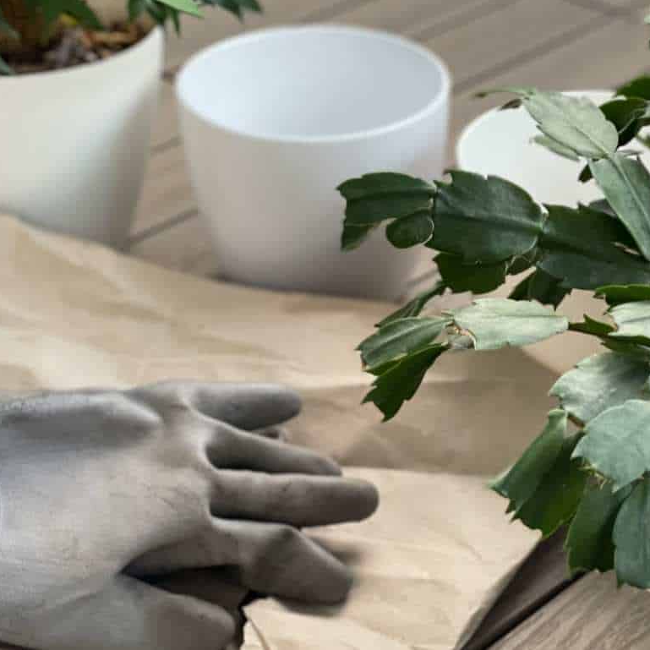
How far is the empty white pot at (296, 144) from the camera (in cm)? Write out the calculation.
Edge pixels: (180, 138), (449, 138)
Actual size ~ 15.2 cm
Apparent size = 449 - 180 = 269 px
Focal length ~ 3060 px
Distance from the camera = focal length * actual size / apparent size = 3060 * 15.2 / 269 = 172.9 cm
